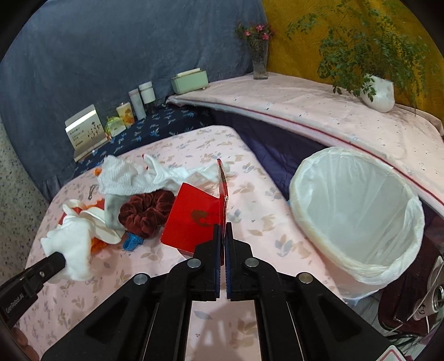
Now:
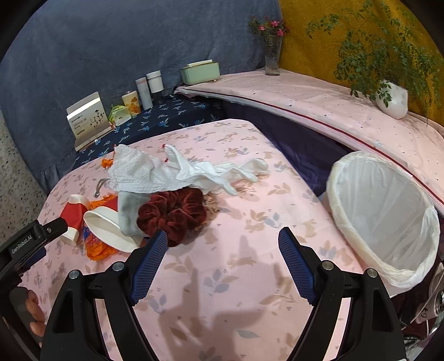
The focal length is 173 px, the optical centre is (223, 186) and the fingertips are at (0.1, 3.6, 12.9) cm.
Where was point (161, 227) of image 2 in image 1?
[136, 222]
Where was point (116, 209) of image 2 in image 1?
[103, 208]
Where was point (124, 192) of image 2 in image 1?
[109, 195]
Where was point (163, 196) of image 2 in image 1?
[139, 197]
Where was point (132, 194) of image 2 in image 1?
[116, 197]
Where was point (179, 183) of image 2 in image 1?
[154, 186]
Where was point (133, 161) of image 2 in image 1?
[117, 169]
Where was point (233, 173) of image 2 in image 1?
[197, 176]
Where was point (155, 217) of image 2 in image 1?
[132, 214]
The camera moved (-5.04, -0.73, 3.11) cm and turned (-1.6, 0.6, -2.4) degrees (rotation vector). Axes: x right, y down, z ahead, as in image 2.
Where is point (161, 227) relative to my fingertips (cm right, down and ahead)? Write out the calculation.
Same point in image 1: (136, 222)
Lens distortion: too large to triangulate
Depth by eye ≈ 16.4 cm
Right of the camera ≈ -6.3 cm
Down from the camera ≈ 4.2 cm
From the fingertips = (right, down, depth) - fingertips = (-6.3, 4.2, 16.4) - (0.1, 3.6, 12.9) = (-6.4, 0.6, 3.5) cm
Would the fingertips close on that exact spot? no
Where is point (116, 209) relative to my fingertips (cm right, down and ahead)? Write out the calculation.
Same point in image 1: (103, 208)
Lens distortion: too large to triangulate
Depth by eye ≈ 17.5 cm
Right of the camera ≈ -12.6 cm
Down from the camera ≈ 2.7 cm
From the fingertips = (right, down, depth) - fingertips = (-12.6, 2.7, 17.5) - (0.1, 3.6, 12.9) = (-12.7, -0.9, 4.6) cm
Would the fingertips close on that exact spot? no
